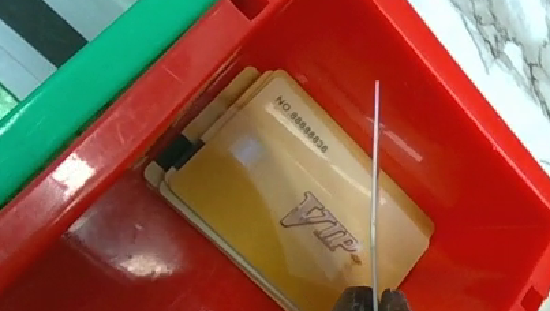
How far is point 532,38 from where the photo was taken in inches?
10.69

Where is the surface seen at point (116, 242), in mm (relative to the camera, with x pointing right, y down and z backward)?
(-49, 28, -200)

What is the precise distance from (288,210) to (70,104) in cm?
9.1

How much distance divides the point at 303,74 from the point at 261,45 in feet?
0.05

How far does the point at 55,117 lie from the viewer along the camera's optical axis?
12.8 cm

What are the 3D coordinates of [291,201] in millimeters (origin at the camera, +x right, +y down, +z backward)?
(6, 16, -204)

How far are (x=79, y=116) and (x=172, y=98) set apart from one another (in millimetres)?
18

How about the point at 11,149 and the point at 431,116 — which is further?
the point at 431,116

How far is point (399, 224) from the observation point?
0.21 meters

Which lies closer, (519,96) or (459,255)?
(459,255)

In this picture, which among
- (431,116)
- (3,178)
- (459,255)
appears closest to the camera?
(3,178)

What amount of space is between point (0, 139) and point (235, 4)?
0.06 meters

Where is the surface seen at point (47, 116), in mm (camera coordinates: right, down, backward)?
(-43, -7, -127)

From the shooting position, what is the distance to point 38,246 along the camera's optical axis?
125 mm

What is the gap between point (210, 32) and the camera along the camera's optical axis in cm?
13.9

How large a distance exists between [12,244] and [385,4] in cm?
10.0

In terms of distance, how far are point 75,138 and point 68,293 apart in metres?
0.08

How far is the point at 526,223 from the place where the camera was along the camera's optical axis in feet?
0.57

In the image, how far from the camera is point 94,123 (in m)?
0.13

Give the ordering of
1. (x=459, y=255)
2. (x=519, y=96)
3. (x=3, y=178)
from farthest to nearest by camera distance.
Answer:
(x=519, y=96)
(x=459, y=255)
(x=3, y=178)

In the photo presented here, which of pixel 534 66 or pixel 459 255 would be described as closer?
pixel 459 255

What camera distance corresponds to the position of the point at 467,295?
177 mm

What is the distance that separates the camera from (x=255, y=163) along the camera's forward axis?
202mm
